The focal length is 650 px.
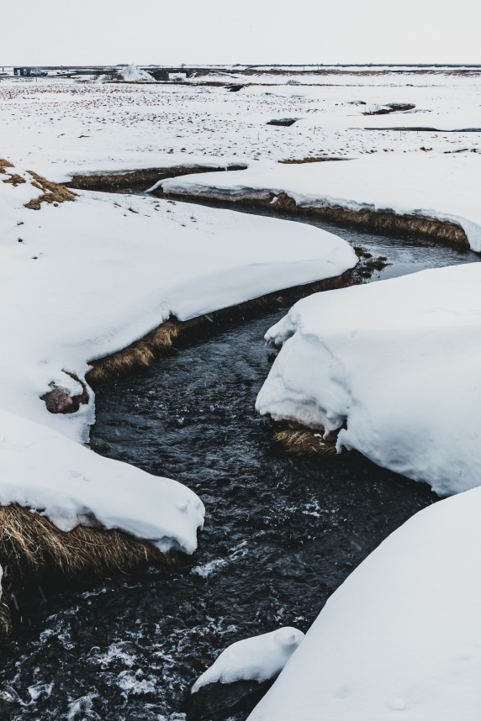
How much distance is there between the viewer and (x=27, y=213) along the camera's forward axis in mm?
16036

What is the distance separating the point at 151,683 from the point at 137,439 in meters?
4.43

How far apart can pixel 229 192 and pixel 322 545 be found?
18.4m

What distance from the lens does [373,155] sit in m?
30.5

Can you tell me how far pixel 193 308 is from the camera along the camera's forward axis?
13841 millimetres

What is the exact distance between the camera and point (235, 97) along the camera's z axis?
60.7m

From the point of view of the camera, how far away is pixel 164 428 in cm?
996

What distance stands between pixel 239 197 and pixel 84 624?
64.3ft

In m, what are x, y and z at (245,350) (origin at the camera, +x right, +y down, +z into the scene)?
(0.11, -0.19, 12.79)

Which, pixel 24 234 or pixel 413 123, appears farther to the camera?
pixel 413 123

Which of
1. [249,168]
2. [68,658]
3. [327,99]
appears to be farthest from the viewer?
[327,99]

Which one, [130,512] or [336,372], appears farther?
[336,372]

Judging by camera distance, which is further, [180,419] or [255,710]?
[180,419]

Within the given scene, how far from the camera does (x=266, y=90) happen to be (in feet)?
229

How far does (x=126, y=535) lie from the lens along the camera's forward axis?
709 centimetres

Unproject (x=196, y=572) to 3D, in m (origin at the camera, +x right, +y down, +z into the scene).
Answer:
(-0.48, 2.32, 6.99)

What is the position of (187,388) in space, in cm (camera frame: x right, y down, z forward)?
(-91, 49, 1121)

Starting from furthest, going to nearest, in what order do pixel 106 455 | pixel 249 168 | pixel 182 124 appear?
pixel 182 124, pixel 249 168, pixel 106 455

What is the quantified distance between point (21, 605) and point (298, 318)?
7.10 m

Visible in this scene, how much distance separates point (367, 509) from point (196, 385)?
4.30 meters

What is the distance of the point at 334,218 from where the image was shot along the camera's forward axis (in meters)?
22.2

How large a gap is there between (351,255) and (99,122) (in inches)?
1077

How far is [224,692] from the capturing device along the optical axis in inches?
210
